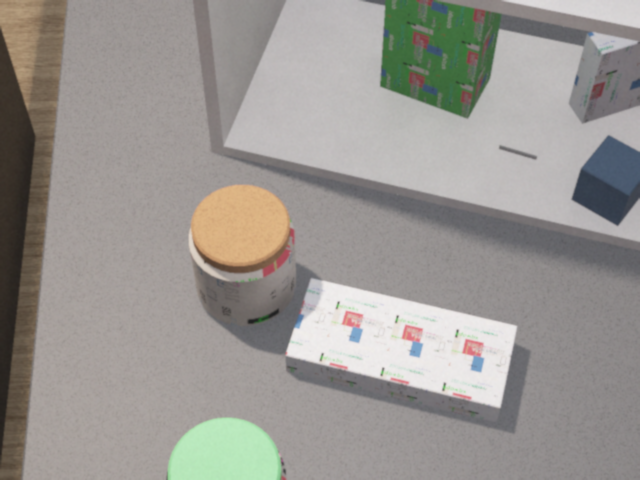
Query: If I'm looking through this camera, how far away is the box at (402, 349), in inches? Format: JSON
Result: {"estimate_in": 37.4}
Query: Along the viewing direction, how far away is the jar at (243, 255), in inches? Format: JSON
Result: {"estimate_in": 36.2}
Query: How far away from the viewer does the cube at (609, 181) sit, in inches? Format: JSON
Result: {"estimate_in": 39.5}
